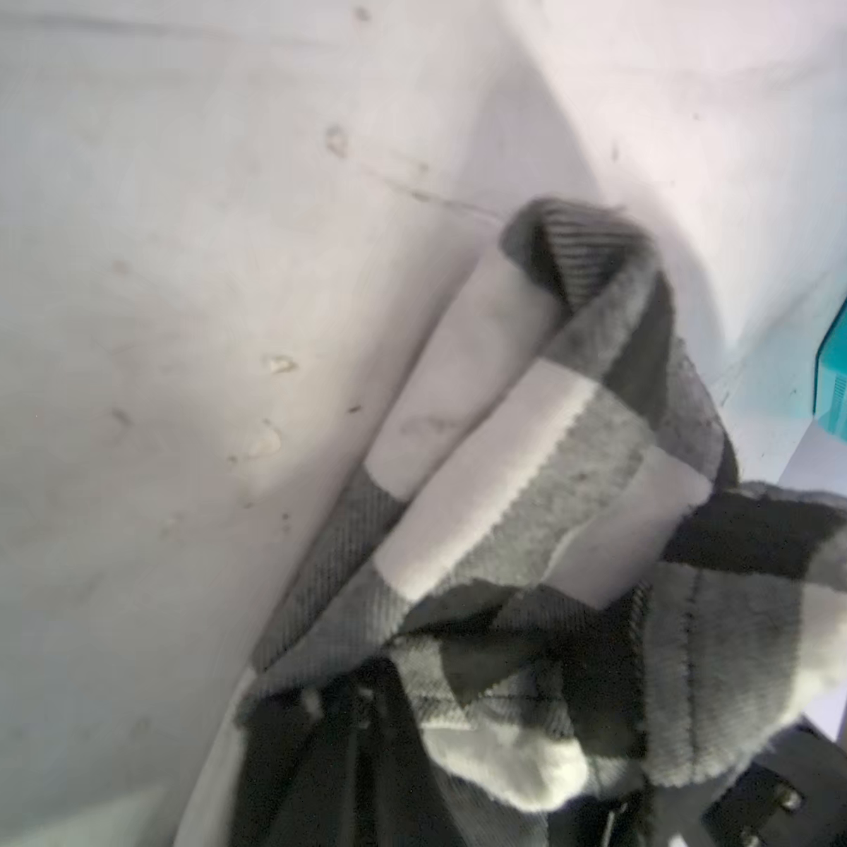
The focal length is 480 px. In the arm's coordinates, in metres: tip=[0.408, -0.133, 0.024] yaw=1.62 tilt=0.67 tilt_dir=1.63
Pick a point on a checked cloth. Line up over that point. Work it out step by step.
Checked cloth: pixel (512, 471)
Going straight down, the gripper lands at: (338, 653)
Offset right in the image ≈ 0.012 m
Offset up in the image ≈ 0.052 m
Image right, in the arm's axes = (cos(yaw), sin(yaw)) = (cos(1.62), sin(1.62)) = (-0.049, 0.999)
Image up, in the arm's axes = (-sin(yaw), cos(yaw)) = (-0.999, -0.049)
Move = offset right · image right + offset up · image up = 0.012 · (-0.049, 0.999) + 0.052 · (-0.999, -0.049) = (-0.053, 0.009) m
Goal = tip + move = (0.408, -0.133) + (-0.053, 0.009) = (0.355, -0.124) m
Length of the move = √((-0.053)² + 0.009²) = 0.054 m
Already lined up (within 0.02 m)? 0.054 ≥ 0.02, so no
